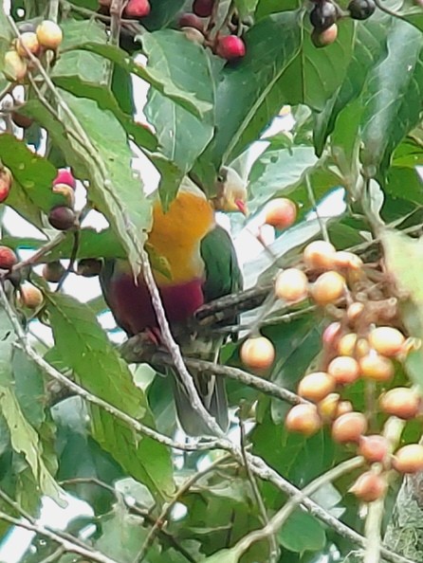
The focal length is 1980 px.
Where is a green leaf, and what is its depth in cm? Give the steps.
Location: (111, 390)
Edges: (56, 293), (164, 496)
Apparent size = sqrt((164 - 56)^2 + (496 - 293)^2) = 230 px
Physical size ≈ 17.0 cm
Depth = focal length * physical size / apparent size = 1980 * 17.0 / 230 = 146.3 cm
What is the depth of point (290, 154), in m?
1.640
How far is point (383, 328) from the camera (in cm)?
120.3
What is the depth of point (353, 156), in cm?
142.0
